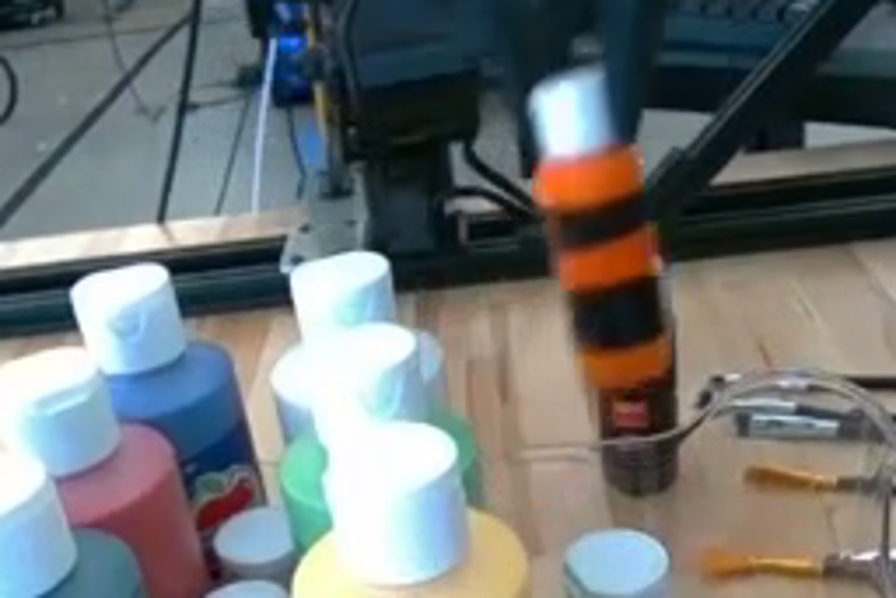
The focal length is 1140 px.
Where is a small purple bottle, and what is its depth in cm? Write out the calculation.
Pixel: (173, 375)
Edges: (96, 274), (255, 504)
Size in pixels = √((255 − 96)² + (504 − 274)²) = 280 px
True size ≈ 8.0 cm
Depth = focal length × true size ÷ size in pixels = 1140 × 8.0 ÷ 280 = 32.6 cm
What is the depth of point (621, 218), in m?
0.360
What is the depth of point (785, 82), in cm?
64.9
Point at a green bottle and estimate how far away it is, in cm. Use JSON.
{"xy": [372, 389], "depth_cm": 25.6}
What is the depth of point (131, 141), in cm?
394.5
